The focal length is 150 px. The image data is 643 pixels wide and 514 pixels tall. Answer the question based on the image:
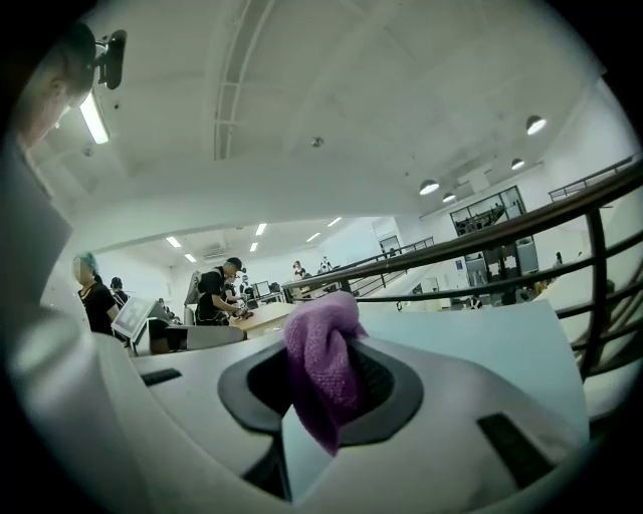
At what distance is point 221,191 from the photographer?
2.127m

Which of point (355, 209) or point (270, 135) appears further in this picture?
point (355, 209)

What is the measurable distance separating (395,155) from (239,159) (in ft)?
11.531

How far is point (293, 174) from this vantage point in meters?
2.830

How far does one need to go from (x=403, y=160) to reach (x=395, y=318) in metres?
4.289

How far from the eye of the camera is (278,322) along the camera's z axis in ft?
4.456

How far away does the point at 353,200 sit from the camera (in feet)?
11.719

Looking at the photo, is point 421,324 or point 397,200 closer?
point 421,324

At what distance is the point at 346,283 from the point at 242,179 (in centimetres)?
249.2

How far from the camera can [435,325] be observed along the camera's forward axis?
43.9 cm

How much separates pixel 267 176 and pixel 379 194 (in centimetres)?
310.0

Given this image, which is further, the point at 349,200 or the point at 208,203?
the point at 349,200

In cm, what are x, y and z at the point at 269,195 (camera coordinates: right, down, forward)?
(-94.6, -105.6, 253.7)

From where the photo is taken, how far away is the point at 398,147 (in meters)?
2.937

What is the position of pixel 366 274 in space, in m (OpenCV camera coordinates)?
(0.281, 0.132, 0.953)

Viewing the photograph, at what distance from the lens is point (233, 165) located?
89.03 inches

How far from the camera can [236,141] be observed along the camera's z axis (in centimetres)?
206.0
